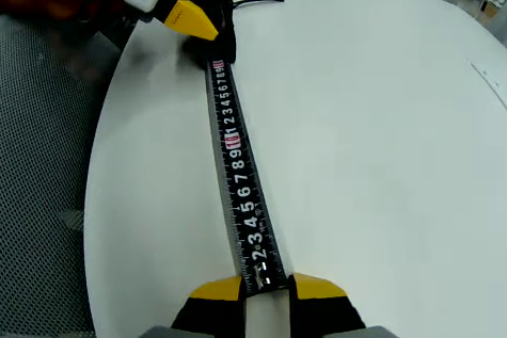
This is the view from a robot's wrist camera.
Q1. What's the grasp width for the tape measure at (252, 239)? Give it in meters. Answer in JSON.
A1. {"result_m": 0.026}

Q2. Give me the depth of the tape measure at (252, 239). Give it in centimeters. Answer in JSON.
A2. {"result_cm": 12.4}

